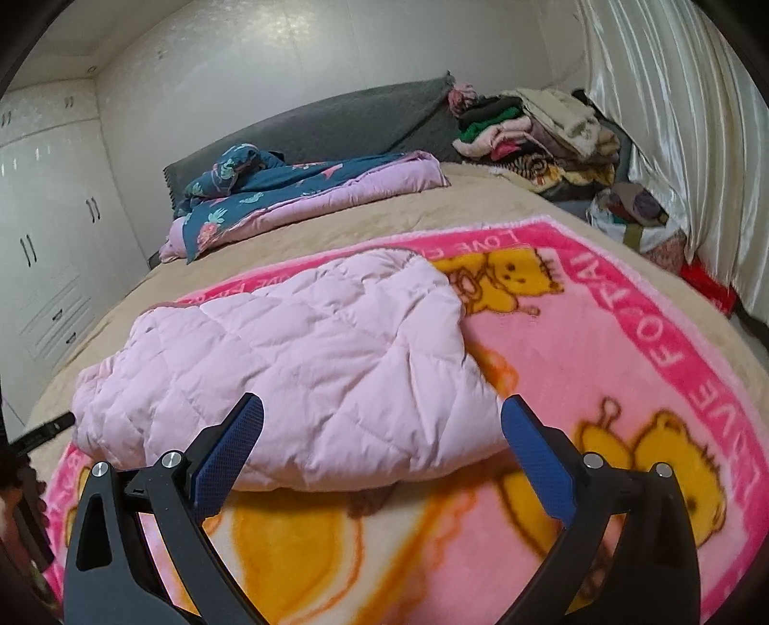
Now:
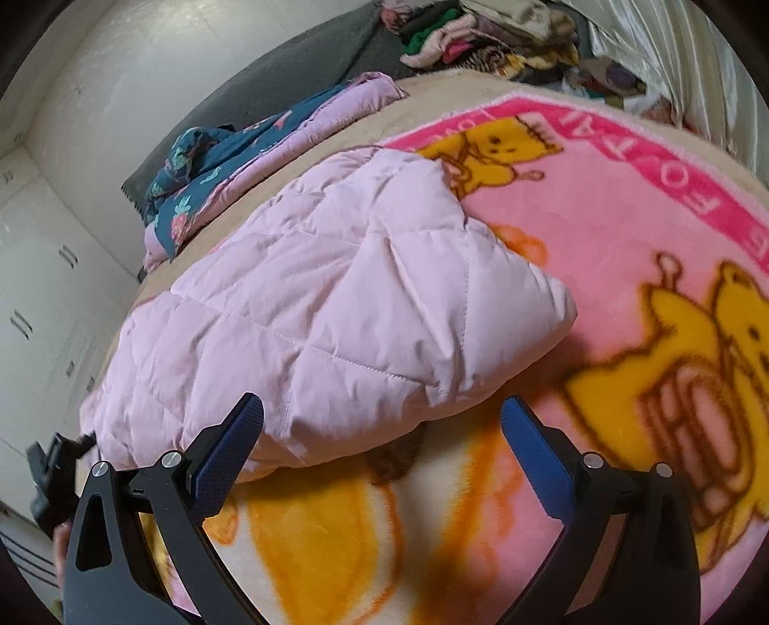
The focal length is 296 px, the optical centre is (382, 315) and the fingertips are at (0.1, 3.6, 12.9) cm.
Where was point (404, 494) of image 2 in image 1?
[371, 527]
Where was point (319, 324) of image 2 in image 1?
[350, 400]
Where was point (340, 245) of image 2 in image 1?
[373, 344]
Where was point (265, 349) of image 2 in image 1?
[307, 406]
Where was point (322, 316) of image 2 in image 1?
[353, 395]
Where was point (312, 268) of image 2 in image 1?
[350, 357]
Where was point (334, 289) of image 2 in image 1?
[364, 378]
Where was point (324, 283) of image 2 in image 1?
[358, 373]
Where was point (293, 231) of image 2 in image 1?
[337, 317]
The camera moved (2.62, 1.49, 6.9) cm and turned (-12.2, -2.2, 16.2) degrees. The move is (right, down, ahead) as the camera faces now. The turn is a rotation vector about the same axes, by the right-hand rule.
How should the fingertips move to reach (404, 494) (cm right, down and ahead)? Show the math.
Same point in image 1: (371, 527)
Lens distortion: too large to triangulate
Depth ≈ 14.1 cm
Right of the camera ≈ 1.2 cm
Down from the camera ≈ 9.9 cm
Offset = (right, down, depth) - fingertips = (1.2, 9.9, 14.1) - (0.1, 3.6, 12.9) = (1.1, 6.3, 1.2) cm
Between the fingers? no
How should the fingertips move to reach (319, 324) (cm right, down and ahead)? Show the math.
Same point in image 1: (350, 400)
Lens distortion: small
Corrected for the turn = (350, 400) rotated by (12.2, 2.2, -16.2) degrees = (378, 339)
Disparity in x = 378 - 319 = 59 px
Pixels from centre = 378 - 382 = -4 px
Depth = (focal length · move right - pixels from centre · move ahead) / disparity = (296 · 2.62 - (-4) · 6.9) / 59 = (775.52 - (-27.6)) / 59 = 803.12 / 59 = 13.6 cm
Right of the camera = (x - centre x) · depth / focal length = (319 - 382) · 13.6 / 296 = -2.9 cm
Down from the camera = (y - centre y) · depth / focal length = (324 - 315) · 13.6 / 296 = 0.4 cm
Offset = (right, down, depth) - fingertips = (-2.9, 0.4, 13.6) - (0.1, 3.6, 12.9) = (-3.0, -3.2, 0.7) cm
Between the fingers? no
